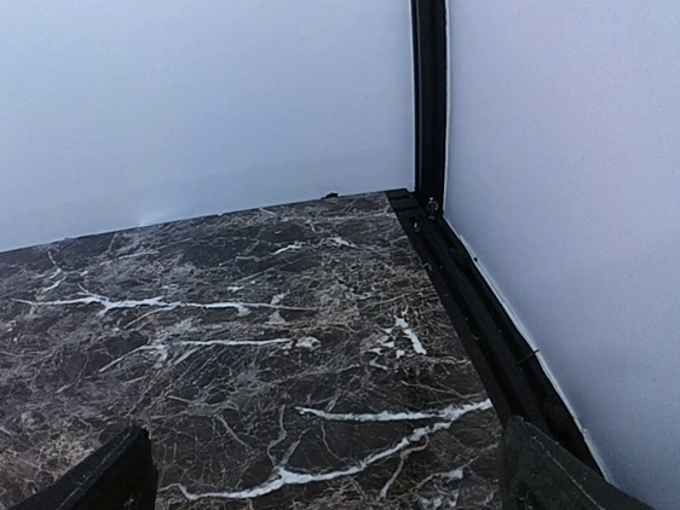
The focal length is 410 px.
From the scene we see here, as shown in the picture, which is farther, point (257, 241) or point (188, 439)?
point (257, 241)

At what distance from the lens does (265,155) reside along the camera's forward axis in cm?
46.5

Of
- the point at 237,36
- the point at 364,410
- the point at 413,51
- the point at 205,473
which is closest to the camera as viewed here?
the point at 205,473

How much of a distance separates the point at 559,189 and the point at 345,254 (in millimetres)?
192

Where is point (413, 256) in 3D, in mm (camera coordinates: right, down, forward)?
(64, 2, 360)

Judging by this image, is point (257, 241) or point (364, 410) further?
point (257, 241)

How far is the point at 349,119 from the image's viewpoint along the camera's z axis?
1.497ft

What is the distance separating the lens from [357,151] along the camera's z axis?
480mm

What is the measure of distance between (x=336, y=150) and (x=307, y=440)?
13.51 inches

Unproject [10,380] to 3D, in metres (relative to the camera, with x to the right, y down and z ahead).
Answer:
(-0.267, 0.105, 0.253)

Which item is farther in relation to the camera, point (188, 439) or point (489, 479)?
point (188, 439)

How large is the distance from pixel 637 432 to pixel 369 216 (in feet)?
1.031

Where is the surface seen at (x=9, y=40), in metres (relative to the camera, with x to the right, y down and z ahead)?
(-0.381, -0.247, 0.326)

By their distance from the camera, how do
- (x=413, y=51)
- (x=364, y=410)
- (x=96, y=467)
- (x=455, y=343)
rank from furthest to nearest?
1. (x=413, y=51)
2. (x=455, y=343)
3. (x=364, y=410)
4. (x=96, y=467)

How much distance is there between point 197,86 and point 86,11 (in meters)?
0.160

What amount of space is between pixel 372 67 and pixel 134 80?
0.264 meters

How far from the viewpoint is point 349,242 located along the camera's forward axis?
389mm

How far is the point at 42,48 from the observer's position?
0.344 m

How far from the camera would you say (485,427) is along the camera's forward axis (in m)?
0.216

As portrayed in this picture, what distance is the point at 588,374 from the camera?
0.777ft

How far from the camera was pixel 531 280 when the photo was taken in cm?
31.3

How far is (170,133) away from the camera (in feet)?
1.411

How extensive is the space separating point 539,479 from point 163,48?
1.530 ft
